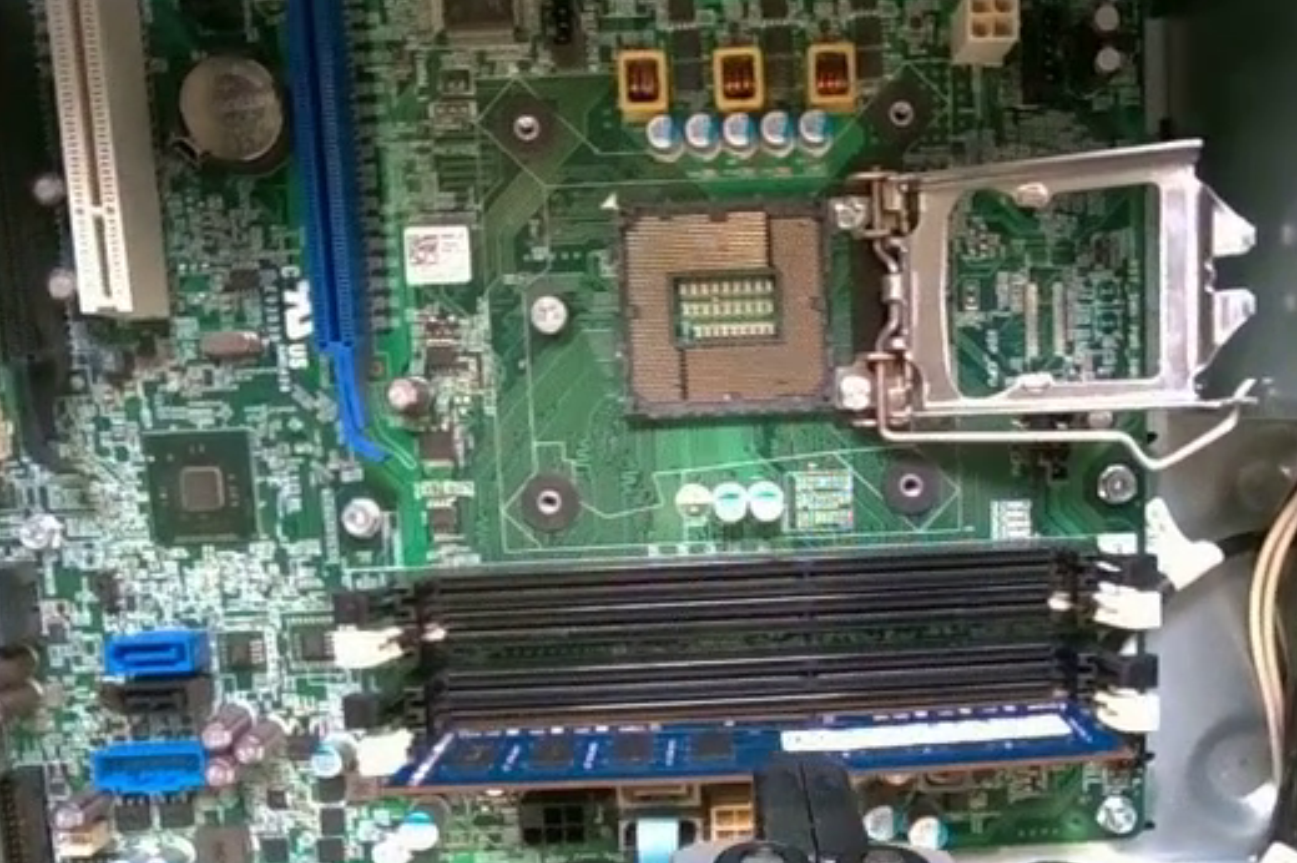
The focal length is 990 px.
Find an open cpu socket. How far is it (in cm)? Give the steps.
Pixel: (729, 310)
Opposite edges: (722, 205), (730, 409)
Size in pixels = sqrt((730 - 722)^2 + (409 - 205)^2) = 204 px
Actual size ≈ 4.0 cm
Distance = focal length * actual size / size in pixels = 990 * 4.0 / 204 = 19.4 cm
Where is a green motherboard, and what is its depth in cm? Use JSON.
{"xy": [233, 412], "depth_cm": 20.0}
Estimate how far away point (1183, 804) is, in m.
0.224
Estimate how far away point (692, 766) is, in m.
0.179
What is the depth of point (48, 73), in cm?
18.6
